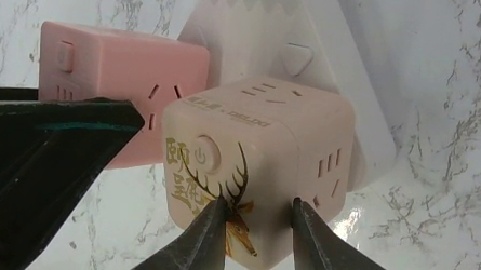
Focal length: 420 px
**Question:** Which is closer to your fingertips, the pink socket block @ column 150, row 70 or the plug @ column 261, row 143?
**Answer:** The plug

